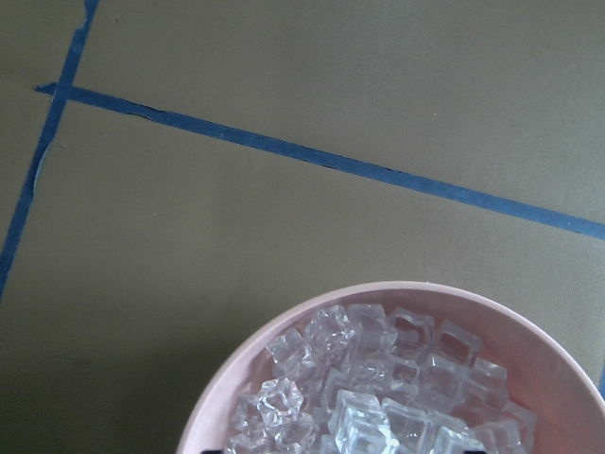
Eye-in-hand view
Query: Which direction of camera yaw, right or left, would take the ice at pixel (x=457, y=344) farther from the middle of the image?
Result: left
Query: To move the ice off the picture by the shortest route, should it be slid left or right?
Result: right
